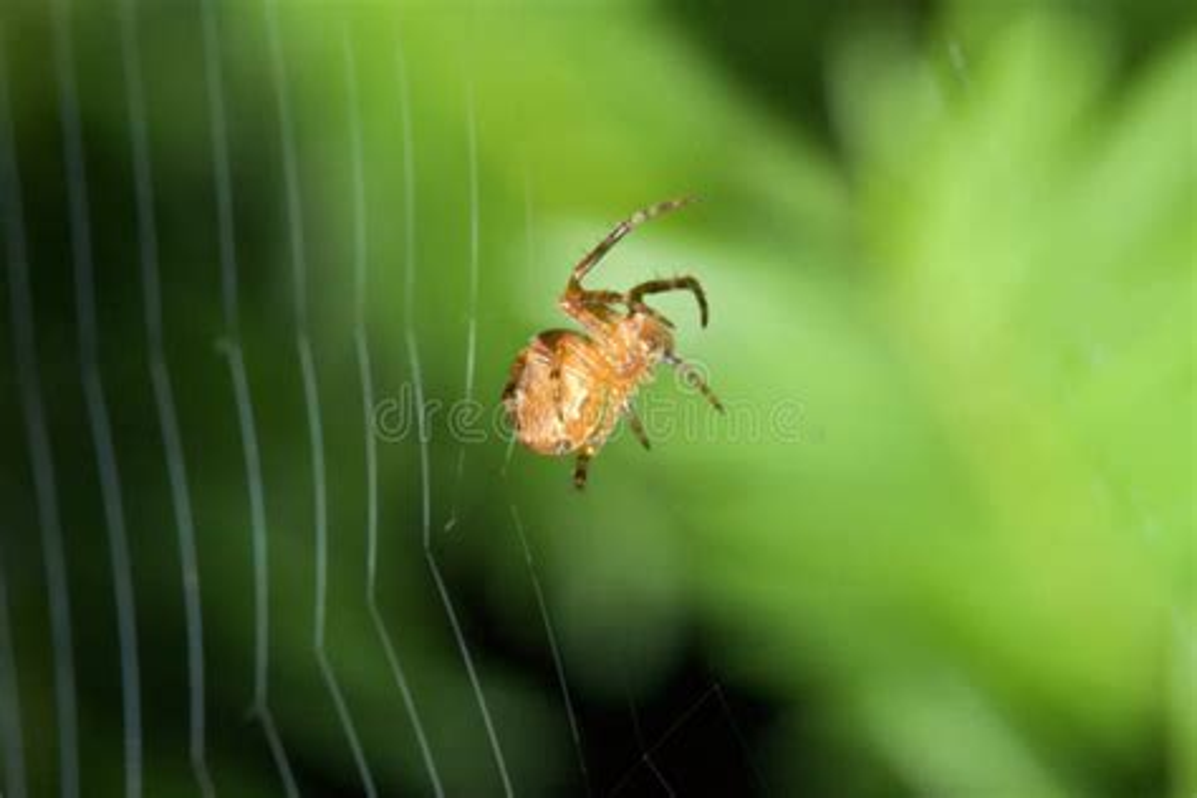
the spider at <597, 359> - width - 0.3 inches
the spider at <597, 359> depth value - 4.0 inches
